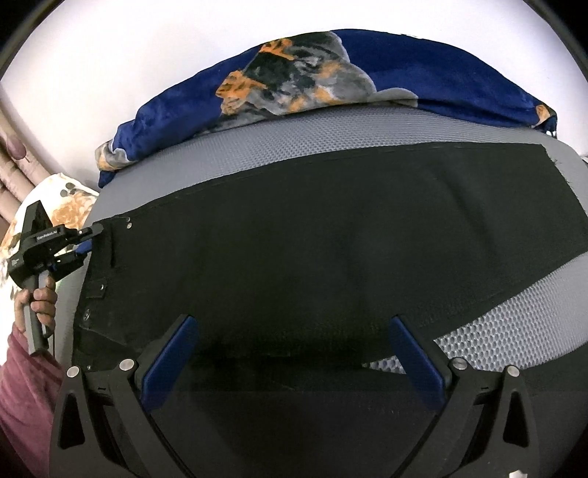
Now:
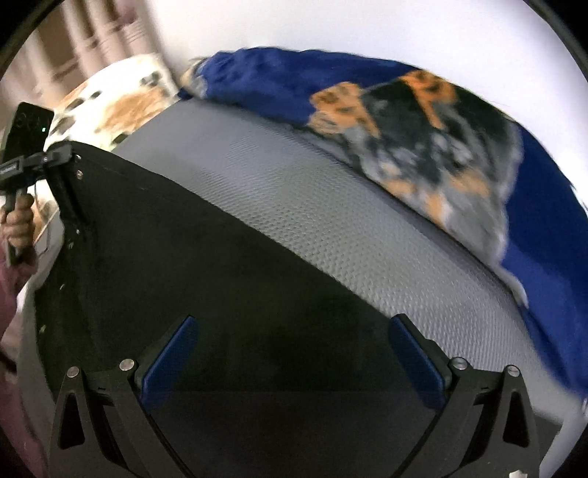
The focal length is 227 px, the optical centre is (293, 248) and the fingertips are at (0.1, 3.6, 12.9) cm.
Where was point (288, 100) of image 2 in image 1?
[200, 107]
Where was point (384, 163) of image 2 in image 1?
[280, 99]
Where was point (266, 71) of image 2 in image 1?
[174, 102]
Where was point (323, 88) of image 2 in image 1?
[219, 84]
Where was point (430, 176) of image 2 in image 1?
[307, 83]
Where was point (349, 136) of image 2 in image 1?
[250, 99]
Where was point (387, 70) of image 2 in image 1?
[249, 54]
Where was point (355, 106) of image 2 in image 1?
[244, 81]
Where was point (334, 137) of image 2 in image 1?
[242, 108]
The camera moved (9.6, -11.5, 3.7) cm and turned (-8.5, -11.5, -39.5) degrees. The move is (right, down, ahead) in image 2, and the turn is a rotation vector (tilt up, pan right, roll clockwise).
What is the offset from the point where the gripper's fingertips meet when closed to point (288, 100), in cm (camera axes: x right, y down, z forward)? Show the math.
In image 1: (200, 107)
Lens distortion: too large to triangulate
Estimated depth ≈ 21.1 cm
Right of the camera ≈ -0.5 cm
Down from the camera ≈ -16.4 cm
From the fingertips = (right, down, depth) − fingertips = (-0.5, -16.4, 21.1) − (0.1, 3.6, 12.9) = (-0.6, -20.0, 8.2) cm
Between the fingers? no
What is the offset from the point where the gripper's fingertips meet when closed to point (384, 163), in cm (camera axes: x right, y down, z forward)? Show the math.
In image 1: (280, 99)
Lens distortion: too large to triangulate
Estimated depth ≈ 18.6 cm
Right of the camera ≈ 8.5 cm
Down from the camera ≈ -7.8 cm
From the fingertips = (right, down, depth) − fingertips = (8.5, -7.8, 18.6) − (0.1, 3.6, 12.9) = (8.4, -11.4, 5.7) cm
Between the fingers? no
